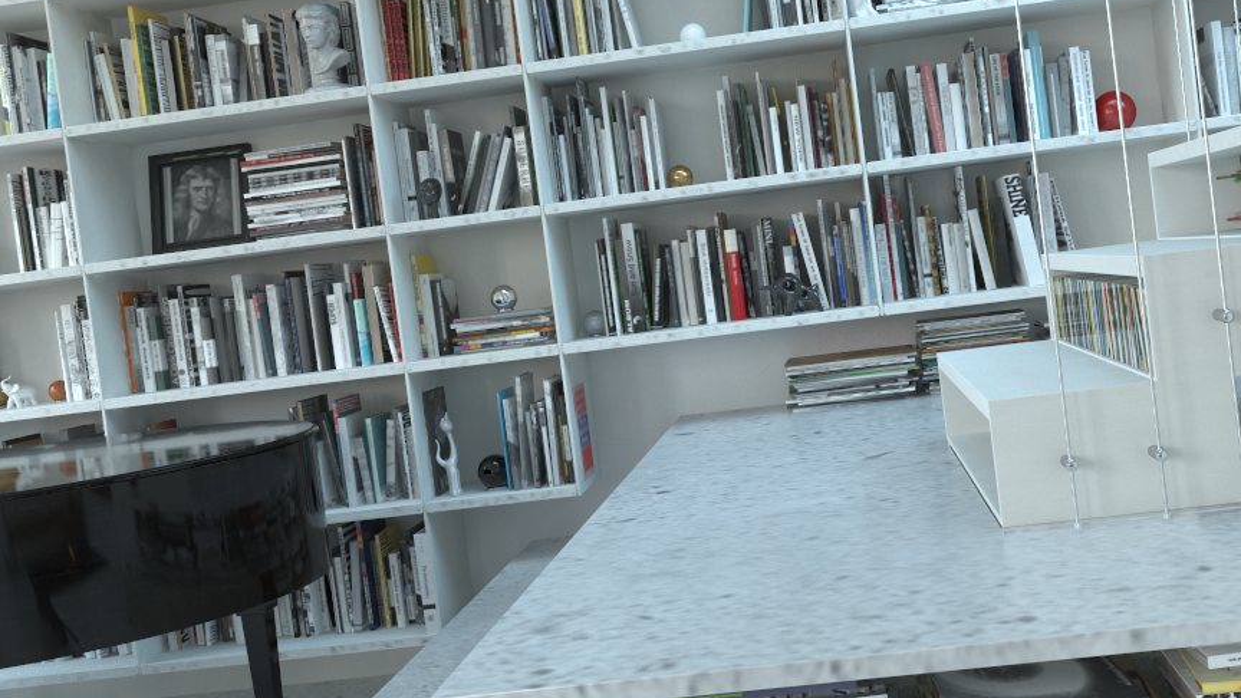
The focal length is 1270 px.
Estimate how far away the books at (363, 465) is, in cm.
353.3
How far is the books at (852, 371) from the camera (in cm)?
347.3
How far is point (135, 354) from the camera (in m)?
3.611
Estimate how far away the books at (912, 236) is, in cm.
346.7
